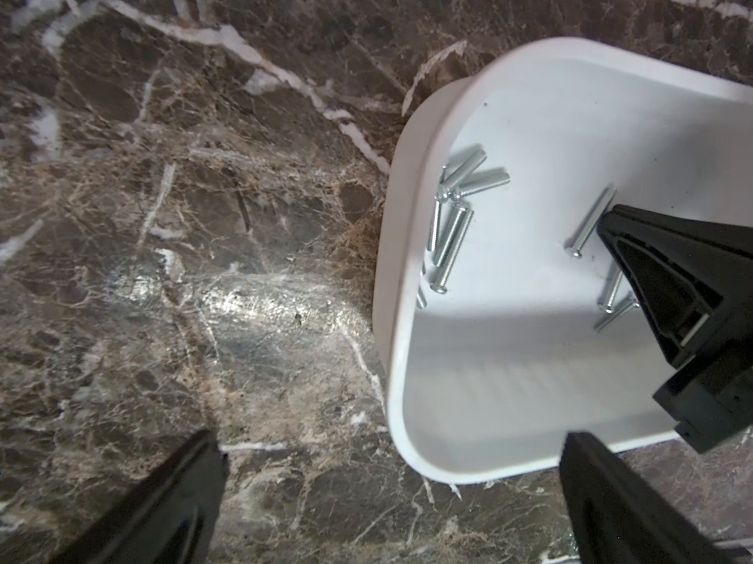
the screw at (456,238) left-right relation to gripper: right
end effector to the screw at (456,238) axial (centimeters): 11
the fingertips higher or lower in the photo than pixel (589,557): higher
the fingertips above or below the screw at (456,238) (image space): below
